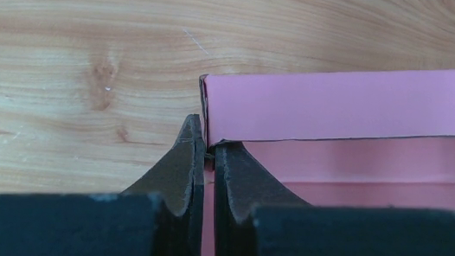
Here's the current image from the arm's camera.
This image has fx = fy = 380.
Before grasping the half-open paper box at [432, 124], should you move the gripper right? Yes
